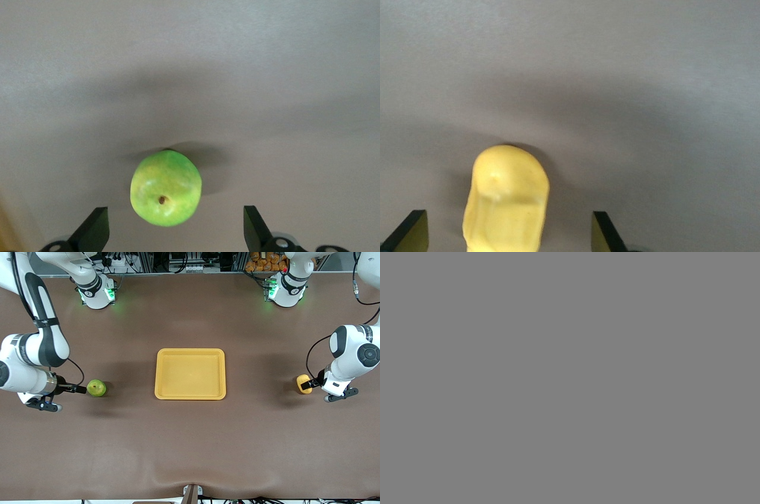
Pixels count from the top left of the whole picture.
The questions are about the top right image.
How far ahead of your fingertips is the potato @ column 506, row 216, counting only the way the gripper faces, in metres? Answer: 0.007
